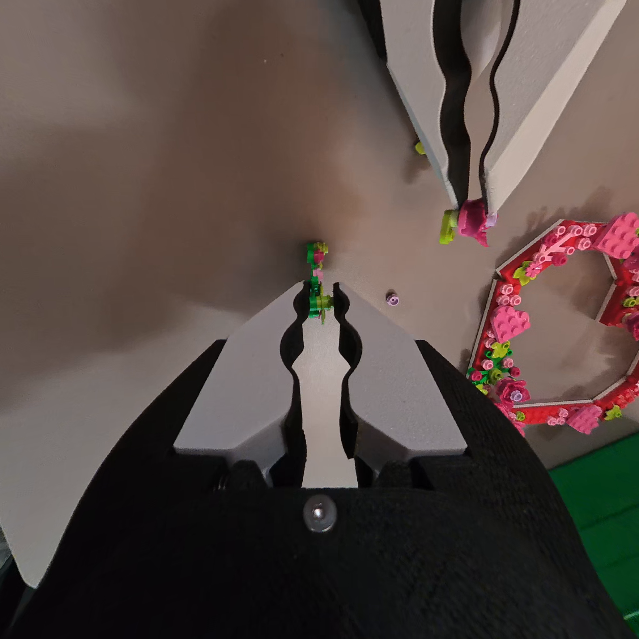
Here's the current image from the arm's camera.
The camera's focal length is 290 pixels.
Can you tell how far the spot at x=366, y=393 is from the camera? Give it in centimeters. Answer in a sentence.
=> The distance from the camera to the spot at x=366, y=393 is 7.8 centimeters.
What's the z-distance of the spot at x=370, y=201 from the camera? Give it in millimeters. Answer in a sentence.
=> In camera coordinates, the spot at x=370, y=201 has a depth of 162 millimeters.
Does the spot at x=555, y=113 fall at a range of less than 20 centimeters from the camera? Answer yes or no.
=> Yes.
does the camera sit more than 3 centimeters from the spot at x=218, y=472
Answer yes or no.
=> Yes.
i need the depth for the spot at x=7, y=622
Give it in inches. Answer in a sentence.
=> Looking through the camera, the spot at x=7, y=622 is about 20.4 inches away.
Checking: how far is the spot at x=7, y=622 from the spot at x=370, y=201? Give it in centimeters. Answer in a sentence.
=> A straight line from the spot at x=7, y=622 to the spot at x=370, y=201 would be 88.4 centimeters long.
